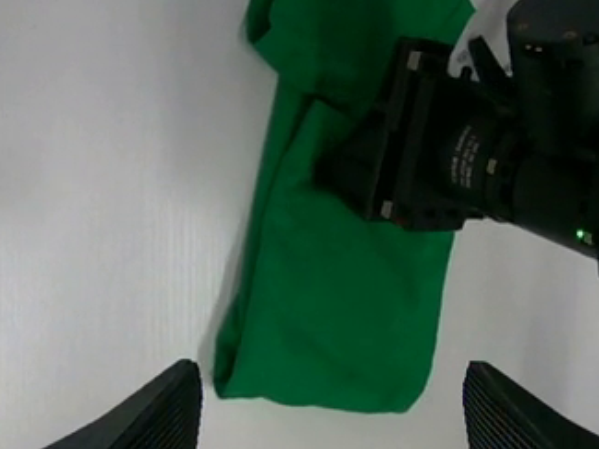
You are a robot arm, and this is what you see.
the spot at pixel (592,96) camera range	27.3 centimeters.
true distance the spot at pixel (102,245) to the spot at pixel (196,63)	11.9 centimeters.
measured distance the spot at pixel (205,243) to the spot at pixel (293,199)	6.1 centimeters.
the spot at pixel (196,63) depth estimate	43.4 centimeters.
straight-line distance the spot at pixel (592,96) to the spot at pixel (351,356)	27.1 centimeters.
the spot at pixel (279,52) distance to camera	44.3 centimeters.
